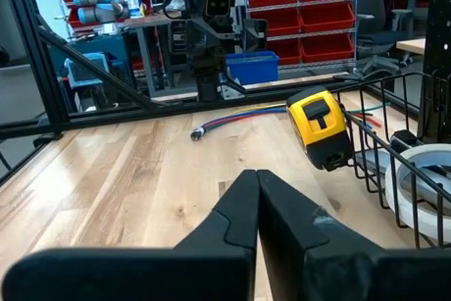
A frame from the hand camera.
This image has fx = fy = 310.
The tape measure at <316, 115> has a width of 0.05 m.
The overall length of the basket at <325, 17> works out to 0.52 m.
Depth-wise, of the basket at <325, 17> and the tape measure at <316, 115>, the nearer is the tape measure.
The estimated length of the tape measure at <316, 115> is 0.09 m.
